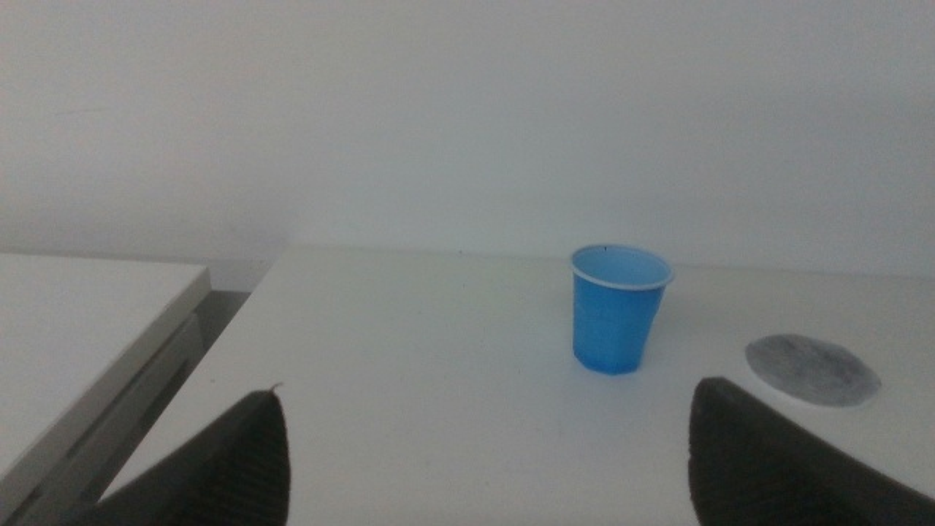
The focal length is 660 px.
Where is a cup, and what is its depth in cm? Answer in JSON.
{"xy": [618, 306], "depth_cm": 44.1}
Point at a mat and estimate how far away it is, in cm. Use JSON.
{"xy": [814, 370], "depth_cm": 47.6}
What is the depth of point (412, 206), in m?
0.636
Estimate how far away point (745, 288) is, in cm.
59.9
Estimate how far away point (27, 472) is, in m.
0.374
